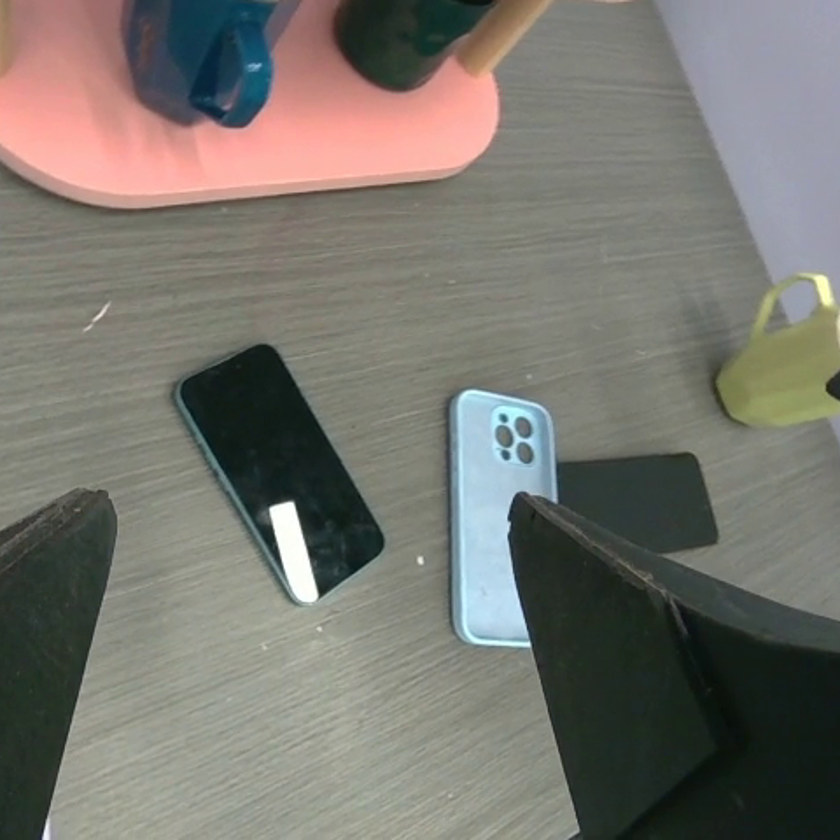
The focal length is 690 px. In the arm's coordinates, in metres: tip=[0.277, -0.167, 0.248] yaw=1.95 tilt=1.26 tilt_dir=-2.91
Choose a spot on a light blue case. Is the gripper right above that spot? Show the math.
Light blue case: pixel (492, 471)
Going straight down, the gripper lands at: (121, 601)
Gap right in the picture ≈ 0.237 m
Gap up in the picture ≈ 0.094 m
Picture right, in the arm's axes = (cos(yaw), sin(yaw)) = (cos(1.95), sin(1.95)) = (-0.370, 0.929)
Picture up, in the arm's axes = (-sin(yaw), cos(yaw)) = (-0.929, -0.370)
Move = gap right × picture right + gap up × picture up = 0.237 × (-0.370, 0.929) + 0.094 × (-0.929, -0.370) = (-0.175, 0.185) m
Target = tip + move = (0.277, -0.167) + (-0.175, 0.185) = (0.102, 0.018) m
Length of the move = √((-0.175)² + 0.185²) = 0.255 m
Lined up (within 0.02 m)? 0.255 ≥ 0.02, so no
